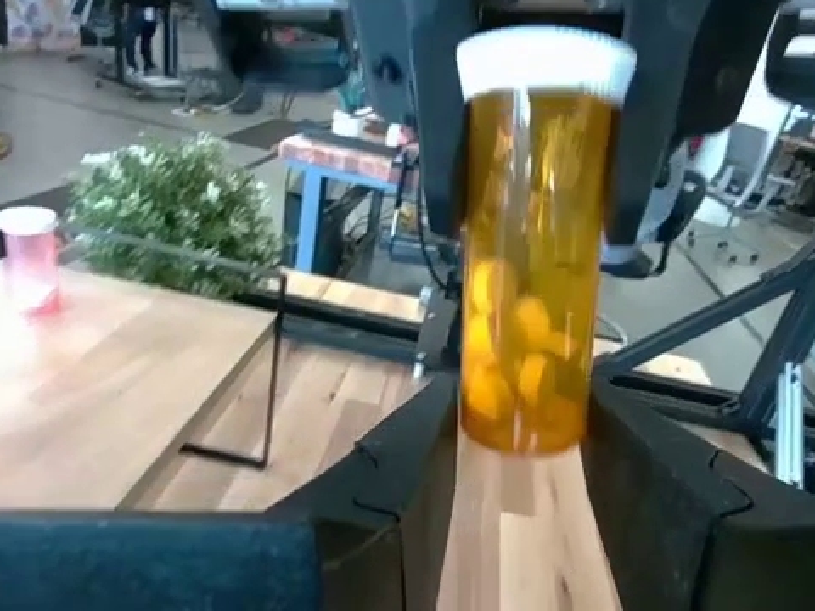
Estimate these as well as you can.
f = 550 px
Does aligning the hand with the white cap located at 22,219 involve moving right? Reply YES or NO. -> NO.
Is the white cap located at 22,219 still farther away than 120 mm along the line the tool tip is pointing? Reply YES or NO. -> YES.
